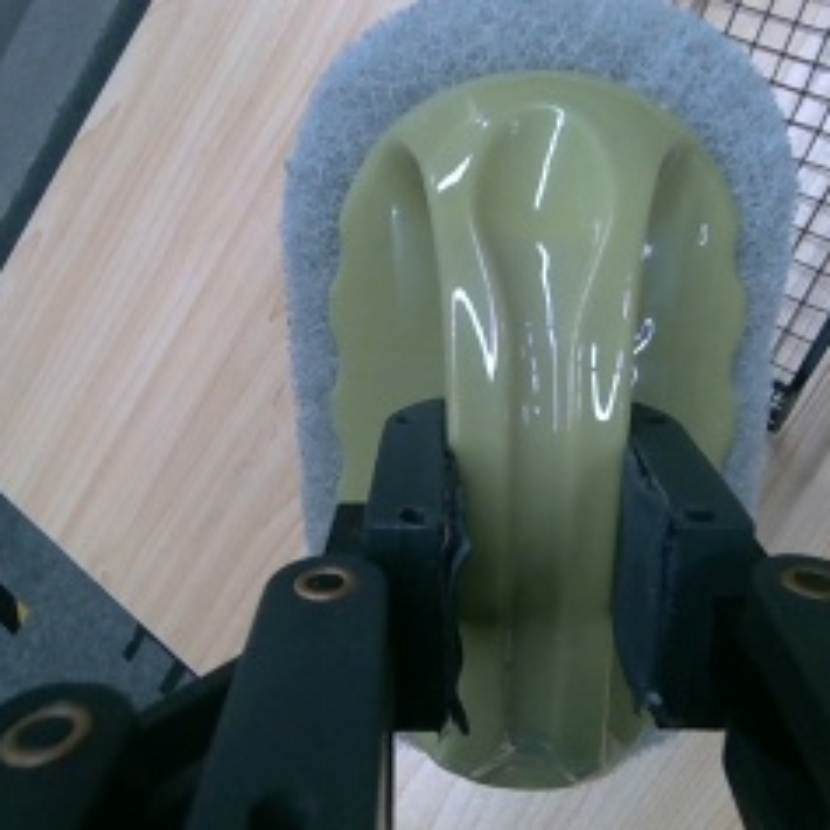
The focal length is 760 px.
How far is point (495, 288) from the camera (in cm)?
8.9
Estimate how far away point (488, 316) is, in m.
0.09
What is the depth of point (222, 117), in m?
0.40
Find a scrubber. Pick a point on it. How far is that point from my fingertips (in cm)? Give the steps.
Where the fingertips would meet: at (513, 471), depth ≈ 11.4 cm
Scrubber: at (537, 201), depth ≈ 8.9 cm
Ahead = object depth - fingertip depth = 8.9 - 11.4 = -2.5 cm
Right of the fingertips ≈ 0.1 cm
Down from the fingertips ≈ -3.3 cm
Distance = sqrt(ahead^2 + right^2 + down^2) = sqrt((-2.5)^2 + 0.1^2 + (-3.3)^2) = 4.1 cm
